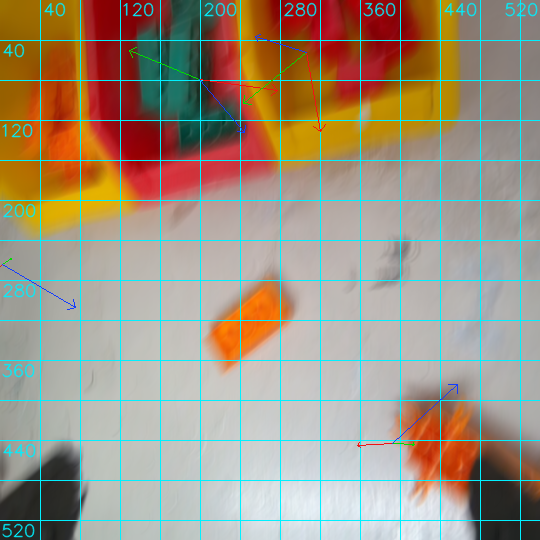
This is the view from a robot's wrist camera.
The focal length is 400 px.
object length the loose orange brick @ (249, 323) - 0.065m
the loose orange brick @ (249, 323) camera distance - 0.307m
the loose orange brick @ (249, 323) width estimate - 0.032m
